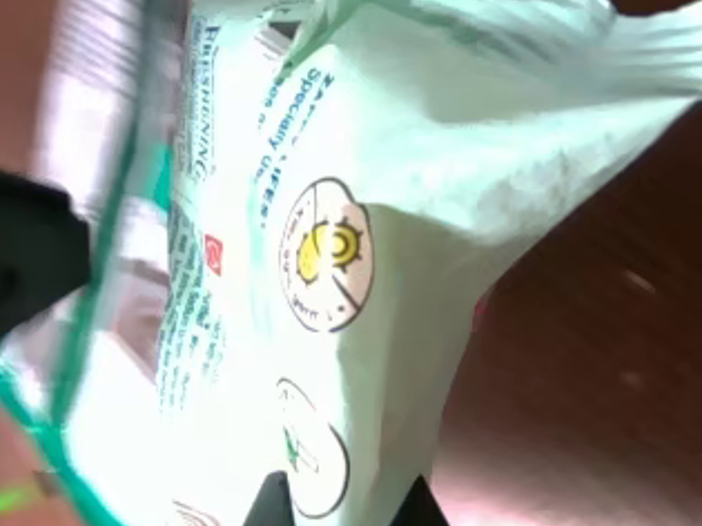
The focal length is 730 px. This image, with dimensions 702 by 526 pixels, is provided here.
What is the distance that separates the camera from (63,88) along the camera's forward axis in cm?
25.5

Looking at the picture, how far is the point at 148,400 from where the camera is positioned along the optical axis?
0.719 ft

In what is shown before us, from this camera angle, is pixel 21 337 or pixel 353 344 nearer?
pixel 353 344

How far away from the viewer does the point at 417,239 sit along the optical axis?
0.262 feet

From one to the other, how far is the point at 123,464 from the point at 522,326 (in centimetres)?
14.5

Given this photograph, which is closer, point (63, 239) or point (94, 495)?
point (63, 239)

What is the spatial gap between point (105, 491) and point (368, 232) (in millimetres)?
200

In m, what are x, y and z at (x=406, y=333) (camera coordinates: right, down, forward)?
(0.006, 0.008, 0.080)

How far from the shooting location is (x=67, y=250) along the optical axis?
141 mm

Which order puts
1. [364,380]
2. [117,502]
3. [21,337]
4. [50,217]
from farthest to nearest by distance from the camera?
1. [21,337]
2. [117,502]
3. [50,217]
4. [364,380]

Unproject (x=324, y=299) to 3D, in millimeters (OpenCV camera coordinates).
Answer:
(-3, 4, 81)

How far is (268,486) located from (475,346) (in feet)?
0.27

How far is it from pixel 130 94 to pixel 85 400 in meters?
0.10

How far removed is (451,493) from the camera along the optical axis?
16.5cm

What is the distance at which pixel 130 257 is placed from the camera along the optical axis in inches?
8.80

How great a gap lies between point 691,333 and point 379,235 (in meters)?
0.08

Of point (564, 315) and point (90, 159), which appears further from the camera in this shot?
point (90, 159)

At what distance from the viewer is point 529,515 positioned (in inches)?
6.00

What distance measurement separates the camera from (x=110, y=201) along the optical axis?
0.23 metres

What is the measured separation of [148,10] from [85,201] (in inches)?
2.74

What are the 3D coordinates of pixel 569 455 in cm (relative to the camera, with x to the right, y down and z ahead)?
(4.4, 3.9, 14.6)

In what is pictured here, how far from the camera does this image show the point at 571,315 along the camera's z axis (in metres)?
0.14

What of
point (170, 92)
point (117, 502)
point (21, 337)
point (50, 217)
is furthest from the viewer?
point (21, 337)
